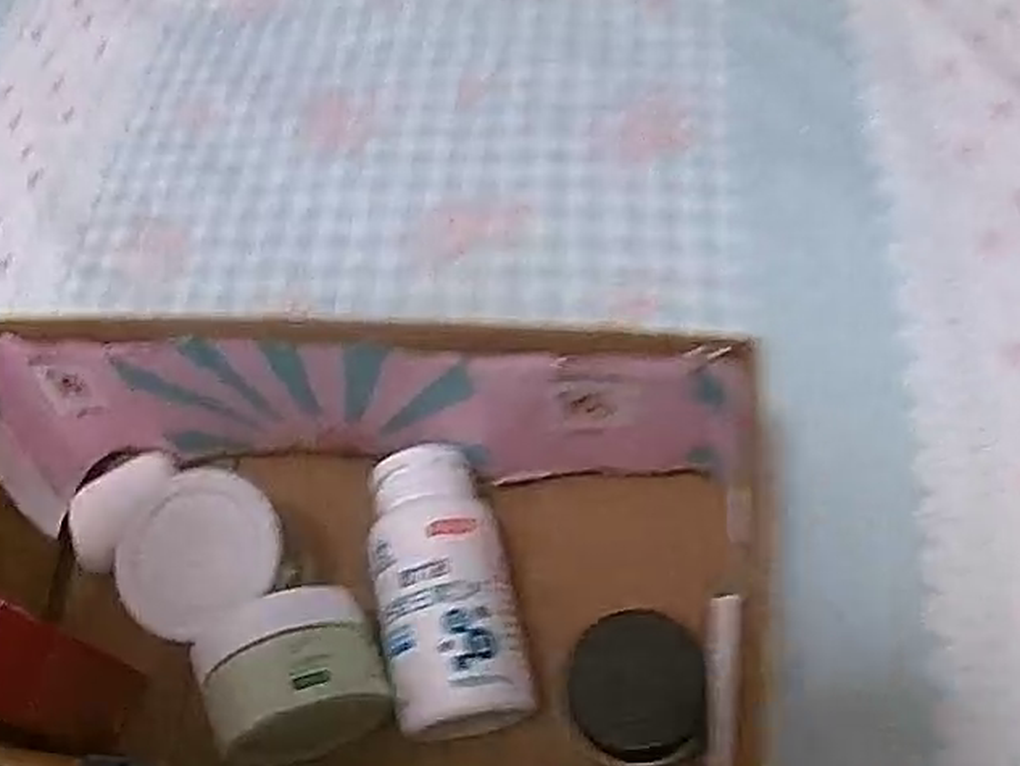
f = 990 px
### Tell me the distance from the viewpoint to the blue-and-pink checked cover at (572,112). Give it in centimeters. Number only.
43.9

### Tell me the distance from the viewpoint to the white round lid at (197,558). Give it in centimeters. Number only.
31.9

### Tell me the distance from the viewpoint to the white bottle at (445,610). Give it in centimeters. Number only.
31.5

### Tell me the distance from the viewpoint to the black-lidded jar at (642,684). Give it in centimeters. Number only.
30.9

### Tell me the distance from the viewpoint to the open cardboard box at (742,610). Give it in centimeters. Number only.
27.2

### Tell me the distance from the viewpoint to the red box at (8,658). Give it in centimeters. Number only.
27.7

